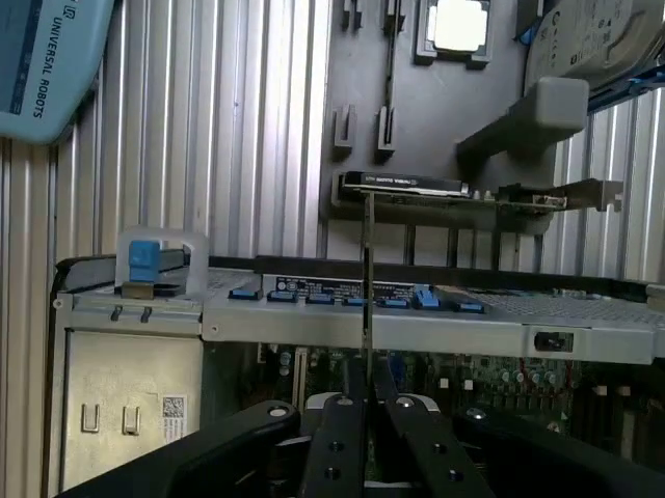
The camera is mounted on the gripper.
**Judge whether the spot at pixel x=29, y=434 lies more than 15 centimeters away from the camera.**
Yes

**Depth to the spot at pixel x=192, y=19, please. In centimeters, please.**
35.7 centimeters

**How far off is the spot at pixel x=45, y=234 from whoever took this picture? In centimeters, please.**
35.5 centimeters

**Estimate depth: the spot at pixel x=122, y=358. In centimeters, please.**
19.9 centimeters

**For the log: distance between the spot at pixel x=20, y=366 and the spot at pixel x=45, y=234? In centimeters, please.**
11.9 centimeters

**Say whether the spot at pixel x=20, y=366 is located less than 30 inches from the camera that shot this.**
Yes

